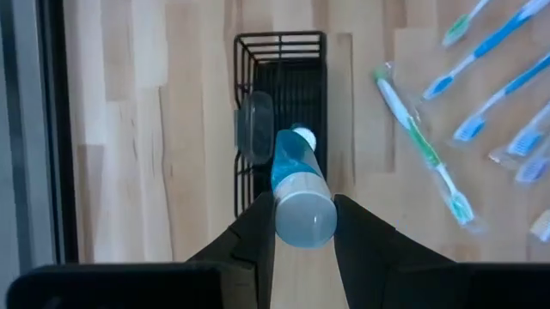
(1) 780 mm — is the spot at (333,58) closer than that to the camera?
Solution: Yes
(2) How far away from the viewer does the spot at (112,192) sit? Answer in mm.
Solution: 371 mm.
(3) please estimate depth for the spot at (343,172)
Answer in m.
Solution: Its depth is about 0.327 m.
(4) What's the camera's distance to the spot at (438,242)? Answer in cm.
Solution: About 30.8 cm from the camera.
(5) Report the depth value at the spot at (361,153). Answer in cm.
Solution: 32.5 cm.
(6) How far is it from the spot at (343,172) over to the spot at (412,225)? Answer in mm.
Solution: Looks like 97 mm.
